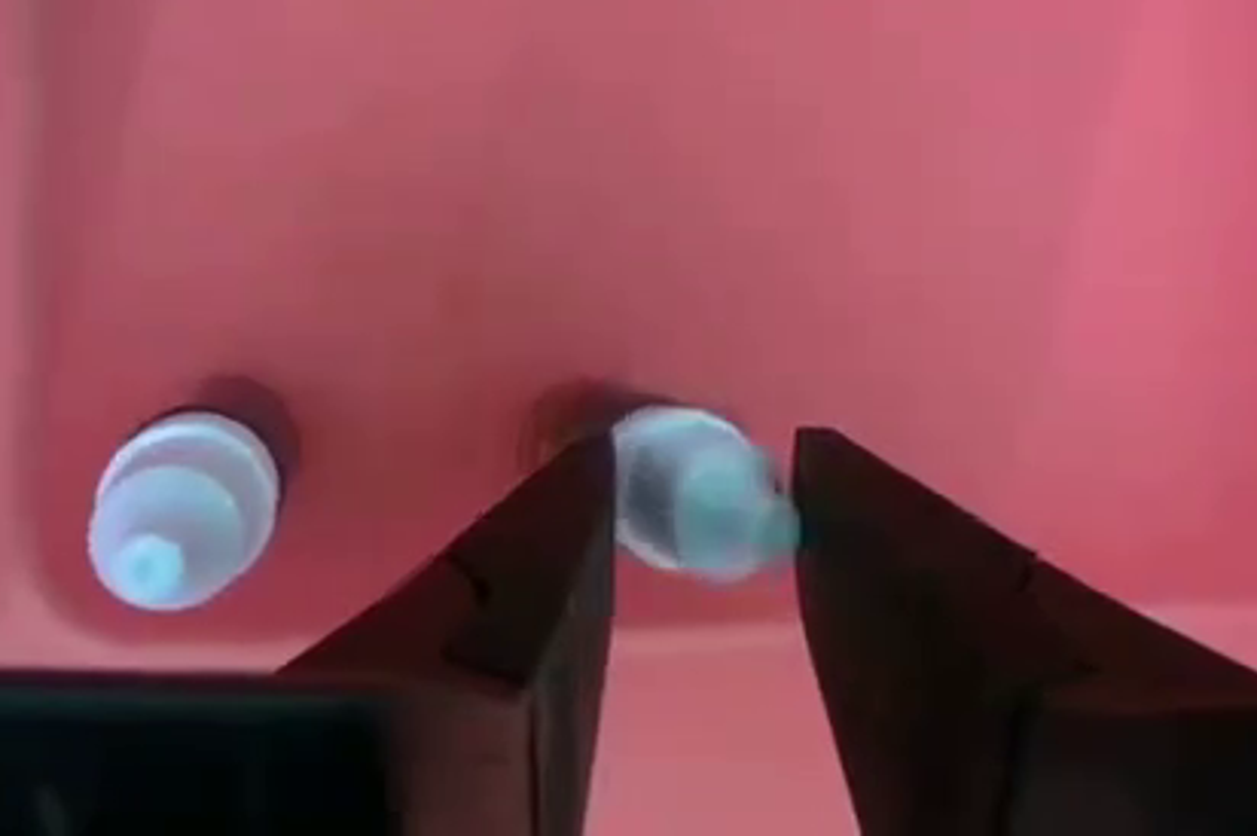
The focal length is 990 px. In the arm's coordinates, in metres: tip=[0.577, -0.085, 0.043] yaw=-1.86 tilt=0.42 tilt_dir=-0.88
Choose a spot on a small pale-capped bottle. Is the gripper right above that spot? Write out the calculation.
Small pale-capped bottle: pixel (694, 489)
Where the gripper would land: (680, 469)
Error right in the picture ≈ -0.003 m
Error up in the picture ≈ 0.000 m
Picture right, in the arm's axes = (cos(yaw), sin(yaw)) = (cos(-1.86), sin(-1.86)) = (-0.285, -0.958)
Picture up, in the arm's axes = (-sin(yaw), cos(yaw)) = (0.958, -0.285)
Move = error right × picture right + error up × picture up = -0.003 × (-0.285, -0.958) + 0.000 × (0.958, -0.285) = (0.001, 0.003) m
Target = tip + move = (0.577, -0.085) + (0.001, 0.003) = (0.578, -0.082) m
Length of the move = √(0.001² + 0.003²) = 0.003 m
Lined up (within 0.02 m)? 0.003 < 0.02, so yes
